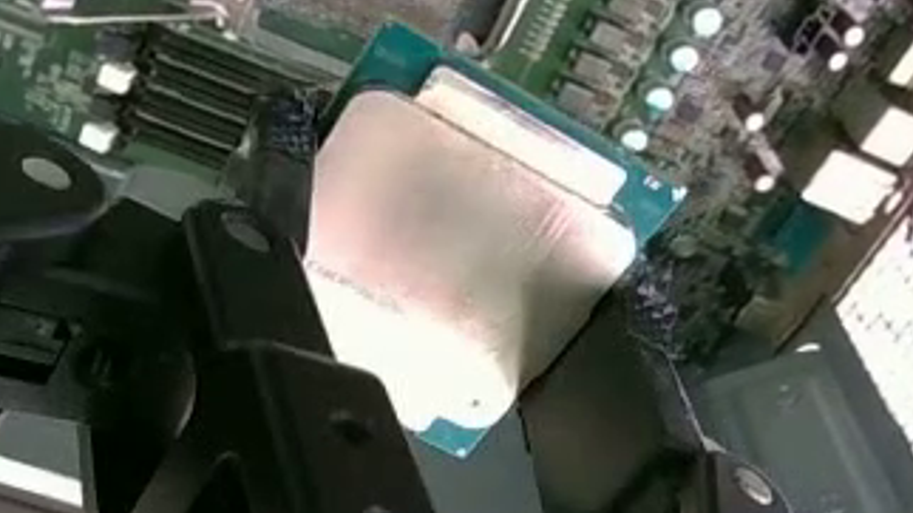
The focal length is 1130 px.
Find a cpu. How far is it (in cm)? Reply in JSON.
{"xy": [455, 276], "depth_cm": 14.7}
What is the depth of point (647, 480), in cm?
12.7
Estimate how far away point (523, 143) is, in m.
0.139
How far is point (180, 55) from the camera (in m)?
0.333
